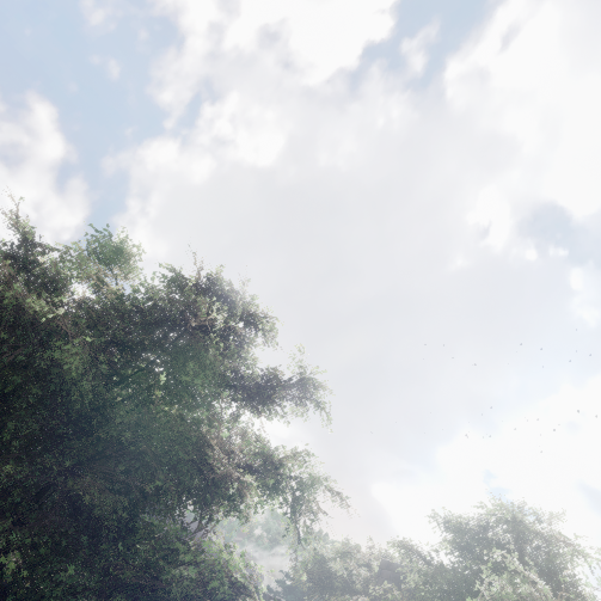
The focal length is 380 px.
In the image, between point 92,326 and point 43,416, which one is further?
point 92,326

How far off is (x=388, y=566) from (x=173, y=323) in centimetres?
1875

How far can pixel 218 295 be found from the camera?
730 cm

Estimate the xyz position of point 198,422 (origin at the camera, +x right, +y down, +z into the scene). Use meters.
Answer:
(-1.31, 1.61, 4.92)

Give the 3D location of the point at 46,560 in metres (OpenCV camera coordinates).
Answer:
(-2.73, 2.81, 4.03)

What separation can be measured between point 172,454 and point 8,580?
1761 mm

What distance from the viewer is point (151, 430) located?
4522 millimetres

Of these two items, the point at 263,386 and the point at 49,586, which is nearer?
the point at 49,586

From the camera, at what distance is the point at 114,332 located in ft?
24.2

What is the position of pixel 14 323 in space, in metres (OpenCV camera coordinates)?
(-3.47, 0.30, 4.72)

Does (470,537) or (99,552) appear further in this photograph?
(470,537)

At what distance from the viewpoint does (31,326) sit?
464 centimetres

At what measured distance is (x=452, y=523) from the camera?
7.67m

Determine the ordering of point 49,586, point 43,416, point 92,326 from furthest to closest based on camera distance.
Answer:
point 92,326 → point 43,416 → point 49,586

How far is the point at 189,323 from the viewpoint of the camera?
6.31m

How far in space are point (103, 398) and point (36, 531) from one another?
1.87 meters

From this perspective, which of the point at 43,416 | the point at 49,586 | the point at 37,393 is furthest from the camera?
the point at 37,393

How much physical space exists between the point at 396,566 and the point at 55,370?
1948 cm

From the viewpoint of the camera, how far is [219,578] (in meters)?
3.92

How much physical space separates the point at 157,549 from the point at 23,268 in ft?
16.6

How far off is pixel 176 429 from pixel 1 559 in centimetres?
184

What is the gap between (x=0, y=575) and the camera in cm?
390

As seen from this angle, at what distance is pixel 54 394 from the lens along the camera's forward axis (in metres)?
5.08
